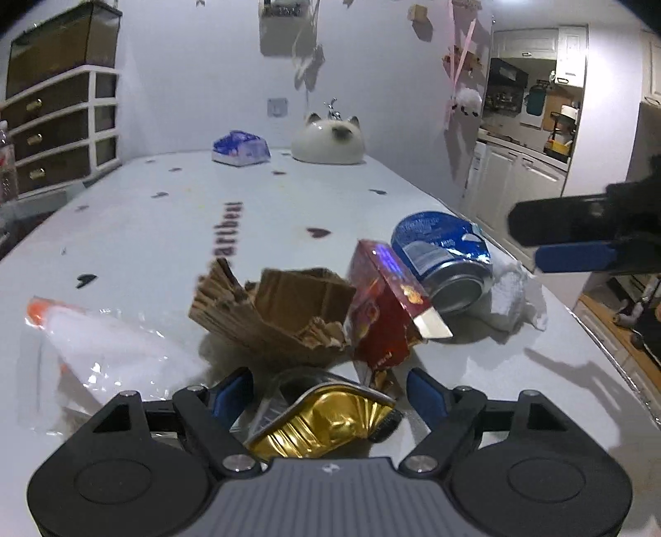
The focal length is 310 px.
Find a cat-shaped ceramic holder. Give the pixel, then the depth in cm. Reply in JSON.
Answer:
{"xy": [328, 141], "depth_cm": 63.3}

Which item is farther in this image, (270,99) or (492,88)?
(492,88)

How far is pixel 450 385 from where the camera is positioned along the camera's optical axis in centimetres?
17.9

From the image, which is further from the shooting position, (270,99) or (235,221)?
(270,99)

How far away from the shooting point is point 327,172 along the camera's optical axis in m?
0.596

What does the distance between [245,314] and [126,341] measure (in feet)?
0.233

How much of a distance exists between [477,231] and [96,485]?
27.7 cm

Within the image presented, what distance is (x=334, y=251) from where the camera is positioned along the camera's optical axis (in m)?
0.309

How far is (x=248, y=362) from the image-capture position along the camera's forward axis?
174 mm

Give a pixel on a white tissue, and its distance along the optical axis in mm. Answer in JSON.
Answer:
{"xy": [514, 298], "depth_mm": 208}

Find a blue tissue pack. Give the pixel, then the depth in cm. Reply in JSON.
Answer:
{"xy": [239, 149], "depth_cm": 57.5}

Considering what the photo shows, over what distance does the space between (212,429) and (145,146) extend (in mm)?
942

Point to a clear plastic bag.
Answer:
(98, 351)

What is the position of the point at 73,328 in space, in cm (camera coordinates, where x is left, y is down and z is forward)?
(12.7, 1.3, 11.3)

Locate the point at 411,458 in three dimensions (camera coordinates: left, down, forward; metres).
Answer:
(-0.019, 0.036, 0.063)

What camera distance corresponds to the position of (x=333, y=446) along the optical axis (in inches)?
4.99

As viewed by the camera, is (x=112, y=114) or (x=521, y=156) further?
(x=521, y=156)

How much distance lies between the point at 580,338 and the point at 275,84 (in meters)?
0.883

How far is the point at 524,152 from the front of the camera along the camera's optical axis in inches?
68.02

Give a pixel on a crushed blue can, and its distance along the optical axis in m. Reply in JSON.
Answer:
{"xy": [444, 252], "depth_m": 0.206}

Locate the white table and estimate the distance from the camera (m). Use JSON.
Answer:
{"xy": [136, 231], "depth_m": 0.314}

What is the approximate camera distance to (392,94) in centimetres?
75.8

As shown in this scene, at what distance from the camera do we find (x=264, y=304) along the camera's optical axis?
0.535ft
